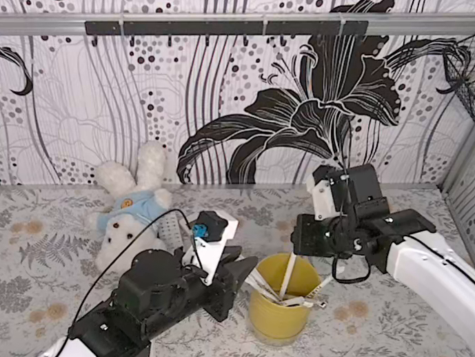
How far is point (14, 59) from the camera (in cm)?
101.0
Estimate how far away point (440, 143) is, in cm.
119.0
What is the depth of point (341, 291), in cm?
104.2
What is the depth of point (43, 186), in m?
1.264
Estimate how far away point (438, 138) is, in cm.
117.7
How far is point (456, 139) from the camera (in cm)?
117.6
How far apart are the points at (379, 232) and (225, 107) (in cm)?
57.6
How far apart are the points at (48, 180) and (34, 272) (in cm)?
28.4
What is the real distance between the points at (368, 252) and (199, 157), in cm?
64.0
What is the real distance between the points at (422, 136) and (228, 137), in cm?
45.0
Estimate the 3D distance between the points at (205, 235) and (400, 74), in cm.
70.1
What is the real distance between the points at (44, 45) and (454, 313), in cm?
85.2
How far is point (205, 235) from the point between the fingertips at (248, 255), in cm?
13.9
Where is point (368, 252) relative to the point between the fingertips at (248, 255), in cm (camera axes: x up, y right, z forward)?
0.7, 14.1, -9.1
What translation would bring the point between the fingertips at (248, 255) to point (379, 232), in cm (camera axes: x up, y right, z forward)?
3.3, 14.9, -10.6
